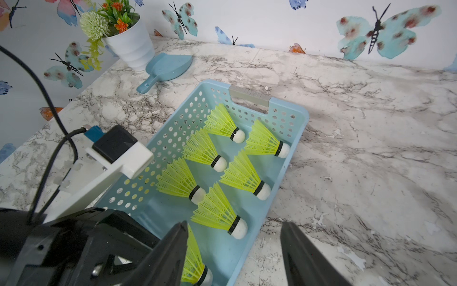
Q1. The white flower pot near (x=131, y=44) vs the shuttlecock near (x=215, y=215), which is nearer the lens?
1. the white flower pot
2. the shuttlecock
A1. 2.

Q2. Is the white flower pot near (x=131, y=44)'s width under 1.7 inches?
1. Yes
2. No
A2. 2.

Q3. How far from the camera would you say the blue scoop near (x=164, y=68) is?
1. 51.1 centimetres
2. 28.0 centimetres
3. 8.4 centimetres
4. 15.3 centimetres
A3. 1.

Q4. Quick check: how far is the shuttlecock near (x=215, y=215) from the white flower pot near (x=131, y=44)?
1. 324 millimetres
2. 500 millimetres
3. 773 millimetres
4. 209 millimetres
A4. 2.

